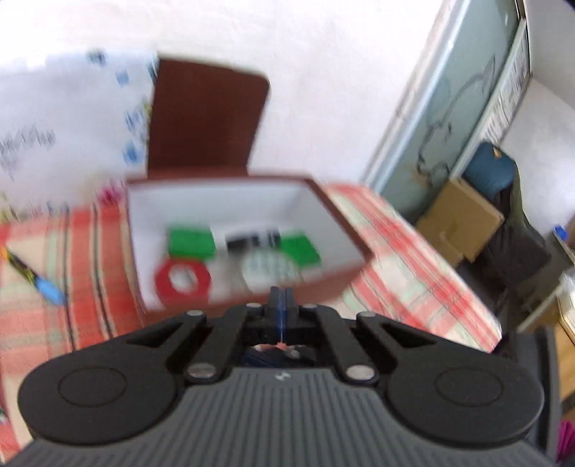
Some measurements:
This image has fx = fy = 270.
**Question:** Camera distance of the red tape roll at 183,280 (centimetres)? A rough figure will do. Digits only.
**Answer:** 31

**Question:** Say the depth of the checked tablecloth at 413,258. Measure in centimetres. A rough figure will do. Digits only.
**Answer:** 55

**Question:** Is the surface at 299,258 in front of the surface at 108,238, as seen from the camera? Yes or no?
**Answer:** No

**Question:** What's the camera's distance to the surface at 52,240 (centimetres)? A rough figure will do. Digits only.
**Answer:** 27

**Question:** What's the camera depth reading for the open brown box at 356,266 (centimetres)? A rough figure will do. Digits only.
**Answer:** 30

